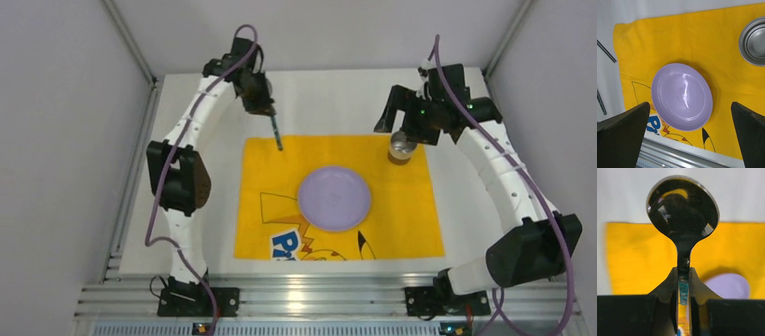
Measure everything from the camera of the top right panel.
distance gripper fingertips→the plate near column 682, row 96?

Close to 259 millimetres.

